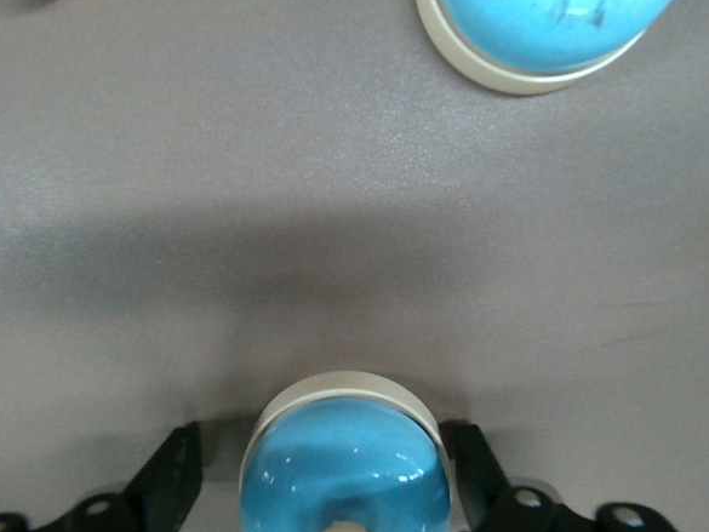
What depth does the camera see the bell at x=344, y=476 at?
~11.5 centimetres.
Tell me how far into the scene pixel x=156, y=229 sits, measured from the camera.
~13.6 centimetres.
Quick one: depth of pixel x=453, y=261?
~13.8 centimetres.
How far would I have to move to get from pixel x=19, y=212 to the bell at x=344, y=476 in a straight line?
~11.8 centimetres.
Compute the norm of the vector from pixel x=46, y=442 to pixel x=156, y=229.
~7.7 centimetres.
